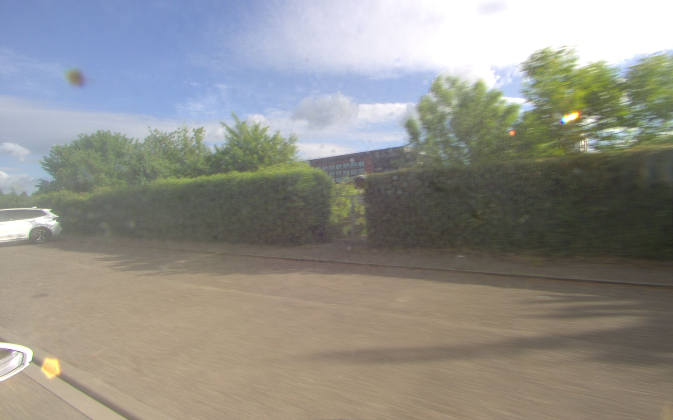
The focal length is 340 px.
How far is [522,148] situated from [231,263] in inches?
319

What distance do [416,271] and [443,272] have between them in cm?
57

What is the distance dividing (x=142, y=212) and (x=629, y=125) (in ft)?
57.1

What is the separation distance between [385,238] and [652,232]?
538cm

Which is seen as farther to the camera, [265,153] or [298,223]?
[265,153]

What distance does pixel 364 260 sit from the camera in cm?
829

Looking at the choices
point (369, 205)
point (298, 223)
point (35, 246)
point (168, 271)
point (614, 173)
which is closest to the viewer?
point (614, 173)

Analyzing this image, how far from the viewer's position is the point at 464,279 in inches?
245

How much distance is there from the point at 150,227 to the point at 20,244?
22.9 ft

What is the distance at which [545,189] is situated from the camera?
720 cm

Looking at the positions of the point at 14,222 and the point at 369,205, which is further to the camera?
the point at 14,222

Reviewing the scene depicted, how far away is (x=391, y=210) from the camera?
9.18 m

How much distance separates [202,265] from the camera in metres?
8.72

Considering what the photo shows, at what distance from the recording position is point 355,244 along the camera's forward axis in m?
11.2

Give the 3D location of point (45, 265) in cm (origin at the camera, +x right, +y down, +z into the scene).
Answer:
(-849, 138, 1001)

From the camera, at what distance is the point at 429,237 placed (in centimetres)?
862

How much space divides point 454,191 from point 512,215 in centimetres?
133

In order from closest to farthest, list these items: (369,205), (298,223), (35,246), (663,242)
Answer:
(663,242), (369,205), (298,223), (35,246)

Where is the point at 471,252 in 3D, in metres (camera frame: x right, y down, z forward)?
(3.16, 0.81, 8.05)

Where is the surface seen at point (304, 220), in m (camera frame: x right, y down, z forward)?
(-1.01, 0.13, 10.67)

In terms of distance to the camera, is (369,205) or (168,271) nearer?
(168,271)

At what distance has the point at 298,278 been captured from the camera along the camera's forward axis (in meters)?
6.95

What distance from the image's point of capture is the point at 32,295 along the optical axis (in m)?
6.50
